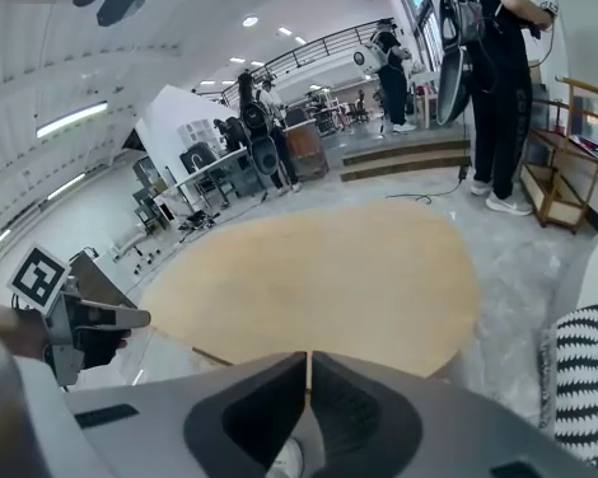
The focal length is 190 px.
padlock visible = No.
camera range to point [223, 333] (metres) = 0.31
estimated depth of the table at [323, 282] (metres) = 0.33
